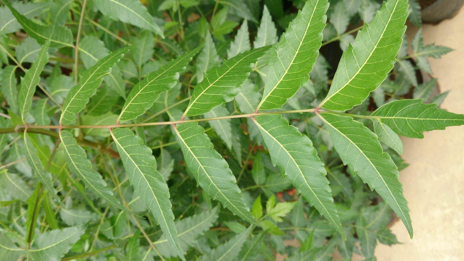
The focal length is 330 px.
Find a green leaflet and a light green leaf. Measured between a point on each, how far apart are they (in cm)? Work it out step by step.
Green leaflet: pixel (147, 181), depth ≈ 15.7 cm
Light green leaf: pixel (368, 161), depth ≈ 14.8 cm
Offset in the image plane ≈ 10.1 cm
Depth offset = 15.7 - 14.8 = 0.9 cm
Distance = sqrt(offset in the image plane^2 + depth offset^2) = sqrt(10.1^2 + 0.9^2) = 10.1 cm
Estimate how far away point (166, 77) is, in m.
0.159
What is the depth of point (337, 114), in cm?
15.7
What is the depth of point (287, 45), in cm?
14.8
